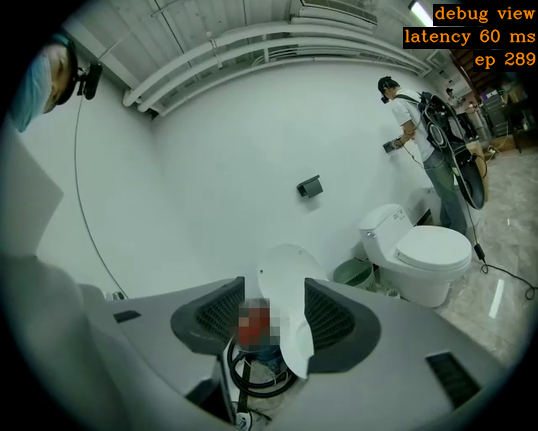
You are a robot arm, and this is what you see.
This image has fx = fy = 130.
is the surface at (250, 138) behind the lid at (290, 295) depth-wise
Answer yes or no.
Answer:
yes
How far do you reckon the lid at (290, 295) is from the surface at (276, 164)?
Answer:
about 96.6cm
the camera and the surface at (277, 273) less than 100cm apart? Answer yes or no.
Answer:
yes
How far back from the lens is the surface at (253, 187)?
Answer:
about 102.5cm
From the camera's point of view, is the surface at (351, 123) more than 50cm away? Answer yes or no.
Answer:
yes
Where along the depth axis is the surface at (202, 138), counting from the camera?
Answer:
about 101.2cm
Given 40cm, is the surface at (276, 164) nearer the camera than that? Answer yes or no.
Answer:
no
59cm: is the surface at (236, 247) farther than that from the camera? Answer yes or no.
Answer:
yes
